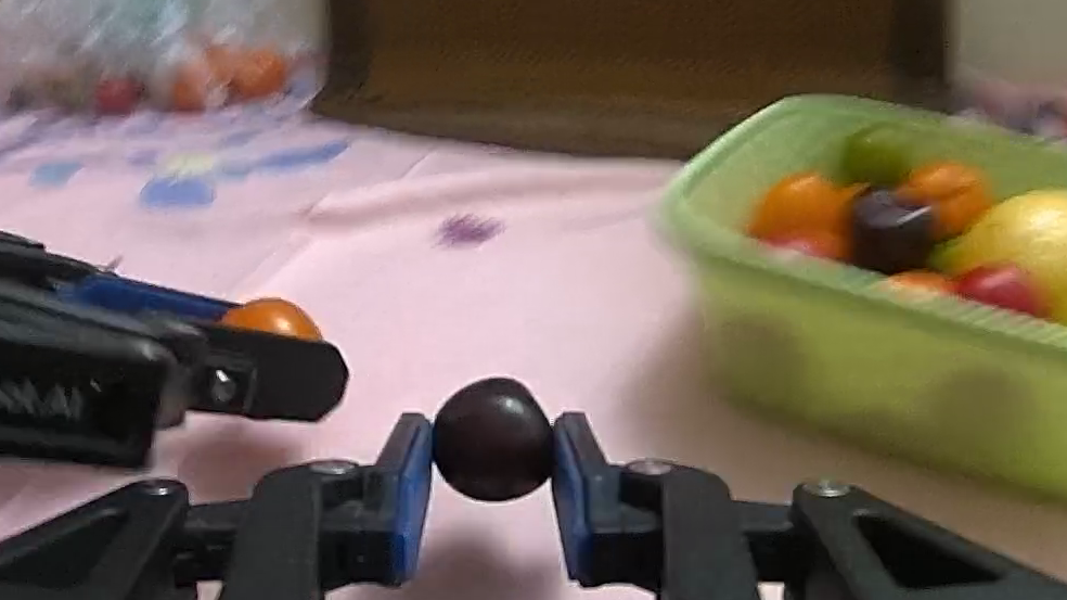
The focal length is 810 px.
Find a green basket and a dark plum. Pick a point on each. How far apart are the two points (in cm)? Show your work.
Green basket: at (974, 404), depth ≈ 16.2 cm
Dark plum: at (493, 438), depth ≈ 13.5 cm
Offset in the image plane ≈ 11.3 cm
Depth offset = 16.2 − 13.5 = 2.7 cm
Distance = √(offset in the image plane² + depth offset²) = √(11.3² + 2.7²) = 11.6 cm
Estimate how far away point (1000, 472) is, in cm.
16.8
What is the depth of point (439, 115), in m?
0.455
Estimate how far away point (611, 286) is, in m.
0.278
